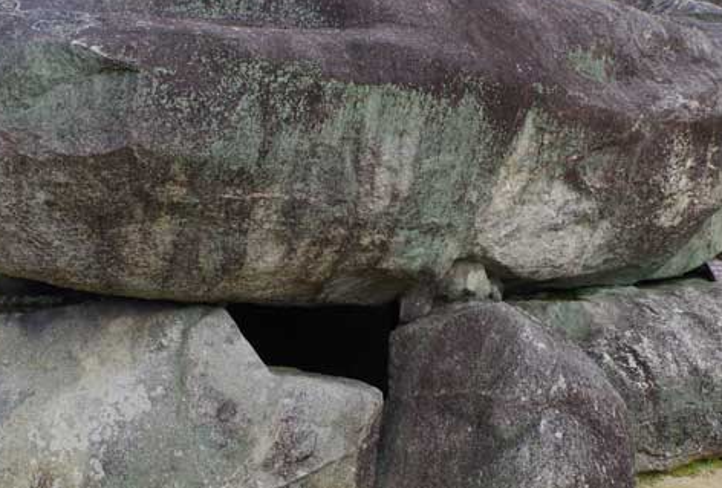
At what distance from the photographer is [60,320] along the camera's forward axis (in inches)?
268

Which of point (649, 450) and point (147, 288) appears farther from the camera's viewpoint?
point (649, 450)

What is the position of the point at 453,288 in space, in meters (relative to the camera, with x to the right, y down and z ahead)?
(0.71, 0.34, 7.69)

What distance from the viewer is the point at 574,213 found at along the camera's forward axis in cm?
813

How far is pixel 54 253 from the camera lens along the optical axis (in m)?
6.36

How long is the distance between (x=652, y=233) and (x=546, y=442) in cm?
332

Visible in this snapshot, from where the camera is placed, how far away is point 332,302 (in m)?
7.54

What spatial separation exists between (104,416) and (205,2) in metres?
2.88

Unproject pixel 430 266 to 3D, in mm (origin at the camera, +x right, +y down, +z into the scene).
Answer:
(511, 169, 7370)

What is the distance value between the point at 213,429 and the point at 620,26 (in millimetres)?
4951

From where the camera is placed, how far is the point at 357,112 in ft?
21.6

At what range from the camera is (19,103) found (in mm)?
5987

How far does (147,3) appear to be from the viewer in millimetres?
6707

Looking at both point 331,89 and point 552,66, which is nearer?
point 331,89

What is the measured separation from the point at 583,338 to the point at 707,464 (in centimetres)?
159

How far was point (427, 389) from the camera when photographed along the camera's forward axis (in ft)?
22.4

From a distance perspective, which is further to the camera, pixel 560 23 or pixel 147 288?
pixel 560 23

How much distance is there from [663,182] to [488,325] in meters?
2.76

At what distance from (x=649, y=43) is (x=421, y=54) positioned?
2985 millimetres

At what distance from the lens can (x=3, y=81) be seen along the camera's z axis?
5991mm

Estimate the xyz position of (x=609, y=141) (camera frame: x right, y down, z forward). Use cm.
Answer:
(198, -82, 803)
